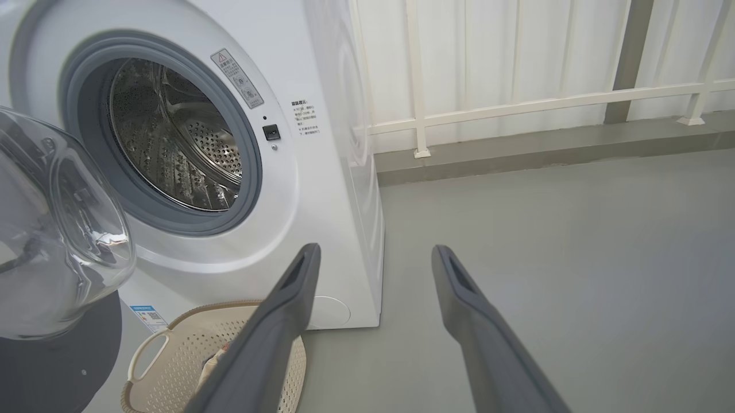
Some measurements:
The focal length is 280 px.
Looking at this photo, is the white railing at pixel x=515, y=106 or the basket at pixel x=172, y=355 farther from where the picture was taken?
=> As for the white railing at pixel x=515, y=106 and the basket at pixel x=172, y=355, the farther away is the white railing.
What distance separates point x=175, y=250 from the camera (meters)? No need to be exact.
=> Seen from the camera, point x=175, y=250 lies at a depth of 0.55 m.
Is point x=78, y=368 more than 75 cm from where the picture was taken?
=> No.
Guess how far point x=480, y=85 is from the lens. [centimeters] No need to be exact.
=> Point x=480, y=85 has a depth from the camera of 114 cm.
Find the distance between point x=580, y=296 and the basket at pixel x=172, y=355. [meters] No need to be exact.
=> The distance separating point x=580, y=296 and the basket at pixel x=172, y=355 is roughly 0.83 m.
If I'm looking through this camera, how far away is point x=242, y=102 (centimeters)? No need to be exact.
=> The range from the camera to point x=242, y=102 is 39 cm.
